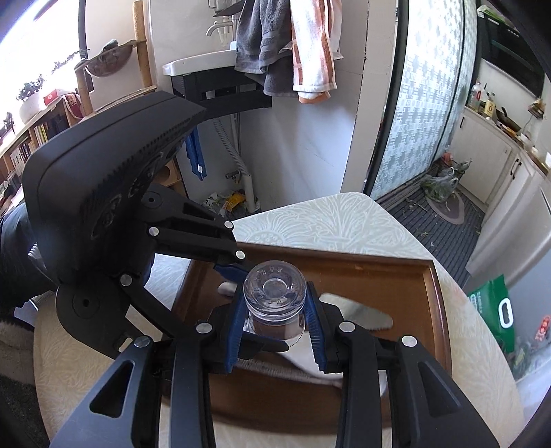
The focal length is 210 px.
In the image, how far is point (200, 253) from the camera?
0.132m

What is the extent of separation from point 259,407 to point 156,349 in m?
0.123

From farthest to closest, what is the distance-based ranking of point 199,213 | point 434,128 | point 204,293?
point 434,128, point 204,293, point 199,213

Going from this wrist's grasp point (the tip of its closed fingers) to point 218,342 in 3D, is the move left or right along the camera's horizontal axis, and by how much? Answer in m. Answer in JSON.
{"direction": "left", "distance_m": 0.024}

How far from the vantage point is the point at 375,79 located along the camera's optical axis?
38.4cm

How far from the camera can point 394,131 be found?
660 millimetres

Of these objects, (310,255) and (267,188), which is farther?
(267,188)

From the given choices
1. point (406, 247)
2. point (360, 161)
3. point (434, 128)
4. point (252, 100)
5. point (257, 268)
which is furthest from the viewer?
point (434, 128)

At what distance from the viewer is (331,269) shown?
0.711ft

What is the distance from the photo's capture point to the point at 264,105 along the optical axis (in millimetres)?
716

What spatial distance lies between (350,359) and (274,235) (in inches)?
8.17

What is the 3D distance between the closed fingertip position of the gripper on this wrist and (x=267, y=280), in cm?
2.3

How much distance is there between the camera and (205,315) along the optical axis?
7.36 inches

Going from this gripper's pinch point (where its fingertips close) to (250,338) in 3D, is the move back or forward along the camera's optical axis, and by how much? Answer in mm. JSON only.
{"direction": "back", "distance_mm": 19}

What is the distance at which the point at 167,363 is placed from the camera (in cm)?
6.3

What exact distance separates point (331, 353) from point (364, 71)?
1.760 feet

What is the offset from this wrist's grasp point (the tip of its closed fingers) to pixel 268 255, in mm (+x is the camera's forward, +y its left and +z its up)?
(89, 8, 13)

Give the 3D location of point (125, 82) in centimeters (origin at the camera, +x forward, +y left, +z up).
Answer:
(68.5, 79.1, 79.5)

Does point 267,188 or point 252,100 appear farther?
point 267,188

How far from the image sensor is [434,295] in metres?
0.179

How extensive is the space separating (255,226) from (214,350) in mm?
209

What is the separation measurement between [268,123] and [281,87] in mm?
361

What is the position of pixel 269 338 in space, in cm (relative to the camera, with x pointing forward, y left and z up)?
(11.7, 0.3, -6.4)

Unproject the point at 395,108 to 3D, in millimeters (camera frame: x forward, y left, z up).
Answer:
(559, -421, 437)

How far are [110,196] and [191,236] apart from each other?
84mm

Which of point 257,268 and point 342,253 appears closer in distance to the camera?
point 257,268

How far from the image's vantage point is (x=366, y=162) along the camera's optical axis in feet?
2.012
